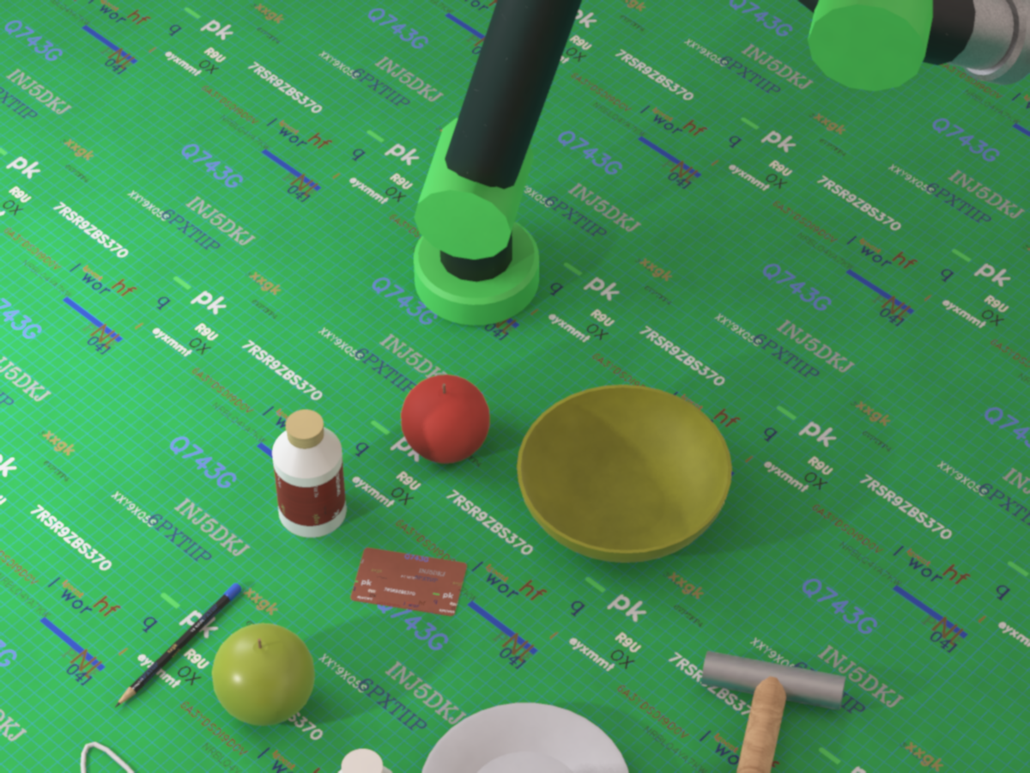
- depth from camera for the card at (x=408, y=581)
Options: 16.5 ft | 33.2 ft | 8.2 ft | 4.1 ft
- 8.2 ft
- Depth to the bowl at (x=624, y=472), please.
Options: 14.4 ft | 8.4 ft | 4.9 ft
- 8.4 ft
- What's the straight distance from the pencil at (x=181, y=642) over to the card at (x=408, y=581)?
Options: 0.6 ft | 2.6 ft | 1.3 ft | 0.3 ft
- 0.6 ft
